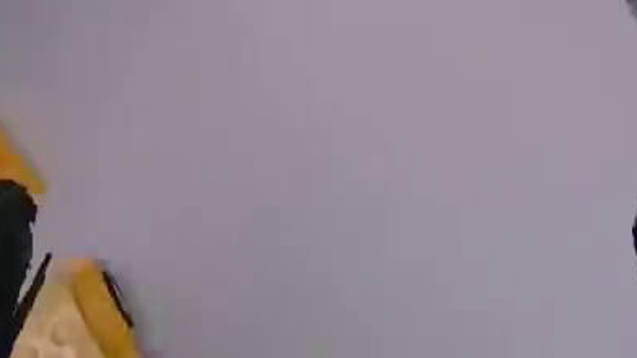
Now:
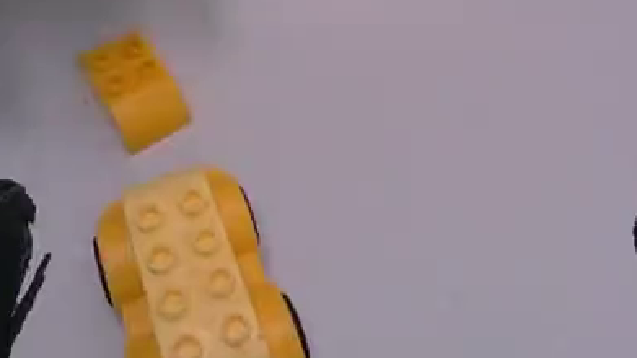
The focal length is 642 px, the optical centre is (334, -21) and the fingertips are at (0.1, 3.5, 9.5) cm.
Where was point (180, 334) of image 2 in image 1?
out of view
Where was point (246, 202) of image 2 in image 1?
[111, 290]
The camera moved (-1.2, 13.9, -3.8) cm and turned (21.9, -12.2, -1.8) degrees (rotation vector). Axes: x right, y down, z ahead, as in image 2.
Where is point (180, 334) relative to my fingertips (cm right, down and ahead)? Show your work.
Match in image 1: out of view, so can't triangulate
Estimated depth ~ 20.3 cm
Right of the camera ~ -4.9 cm
Down from the camera ~ 11.4 cm
From the fingertips = (right, down, depth) - fingertips = (-4.9, 11.4, 20.3) - (0.1, 3.5, 9.5) = (-5.0, 7.9, 10.8) cm
If I closed now, would that point be between the fingertips? no
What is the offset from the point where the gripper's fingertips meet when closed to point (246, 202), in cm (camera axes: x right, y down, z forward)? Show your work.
Match in image 1: (111, 290)
Lens distortion: small
With the camera's turn undone = (111, 290) rotated by (-21.9, 12.2, 1.8) degrees = (195, 640)
Parallax in y = 640 - 202 = 438 px
Pixels from centre = 640 - (-21) = 661 px
Depth = (focal length * move down - pixels from centre * move ahead) / parallax = (642 * 13.9 - 661 * (-3.8)) / 438 = (8923.8 - (-2511.8)) / 438 = 11435.6 / 438 = 26.1 cm
Right of the camera = (x - centre x) * depth / focal length = (246 - 334) * 26.1 / 642 = -3.6 cm
Down from the camera = (y - centre y) * depth / focal length = (202 - (-21)) * 26.1 / 642 = 9.1 cm
From the fingertips = (right, down, depth) - fingertips = (-3.6, 9.1, 26.1) - (0.1, 3.5, 9.5) = (-3.7, 5.6, 16.6) cm
If I closed now, would that point be between the fingertips? no
